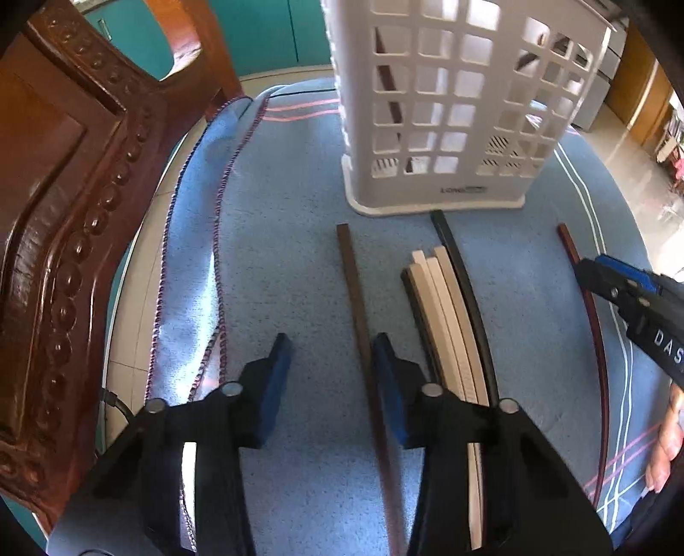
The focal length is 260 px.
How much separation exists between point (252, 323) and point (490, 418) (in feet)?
0.36

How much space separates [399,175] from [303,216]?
58 millimetres

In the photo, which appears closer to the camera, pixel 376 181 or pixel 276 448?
pixel 276 448

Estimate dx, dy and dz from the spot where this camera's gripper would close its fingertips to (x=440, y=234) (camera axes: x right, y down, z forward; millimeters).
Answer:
(64, -59, 11)

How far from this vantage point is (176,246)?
138 millimetres

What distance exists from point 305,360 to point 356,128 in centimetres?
10.6

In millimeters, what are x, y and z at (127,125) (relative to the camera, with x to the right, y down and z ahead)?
(-93, -70, 78)

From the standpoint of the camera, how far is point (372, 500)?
0.286 feet

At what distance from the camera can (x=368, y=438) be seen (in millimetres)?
101

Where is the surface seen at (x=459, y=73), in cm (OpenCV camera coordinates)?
(4.9, -7.8, 6.9)

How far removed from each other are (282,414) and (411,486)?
0.07 m

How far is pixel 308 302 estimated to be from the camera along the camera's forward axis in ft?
0.42

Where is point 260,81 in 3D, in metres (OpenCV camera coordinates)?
(-0.354, -0.996, 1.042)

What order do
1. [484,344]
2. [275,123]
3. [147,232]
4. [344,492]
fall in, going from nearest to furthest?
1. [344,492]
2. [484,344]
3. [275,123]
4. [147,232]

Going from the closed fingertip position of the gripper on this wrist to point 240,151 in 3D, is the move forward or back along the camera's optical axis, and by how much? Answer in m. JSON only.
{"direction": "forward", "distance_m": 0.034}

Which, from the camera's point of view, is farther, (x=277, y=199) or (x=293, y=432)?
(x=277, y=199)

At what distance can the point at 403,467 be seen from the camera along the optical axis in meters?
0.09

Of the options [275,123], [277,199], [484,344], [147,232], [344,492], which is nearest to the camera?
[344,492]

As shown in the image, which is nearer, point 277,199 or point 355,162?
point 355,162

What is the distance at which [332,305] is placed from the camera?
12.8 cm

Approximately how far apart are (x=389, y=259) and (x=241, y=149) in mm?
129

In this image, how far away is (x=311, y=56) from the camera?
984 millimetres

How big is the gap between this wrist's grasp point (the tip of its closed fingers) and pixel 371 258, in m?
0.05

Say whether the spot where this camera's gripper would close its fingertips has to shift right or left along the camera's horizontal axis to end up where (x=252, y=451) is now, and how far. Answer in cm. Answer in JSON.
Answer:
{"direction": "left", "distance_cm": 3.6}

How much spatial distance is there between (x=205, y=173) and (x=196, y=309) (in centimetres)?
9.1

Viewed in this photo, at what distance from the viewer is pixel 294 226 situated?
14.6 cm

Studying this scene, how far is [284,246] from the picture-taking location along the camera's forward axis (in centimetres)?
14.1
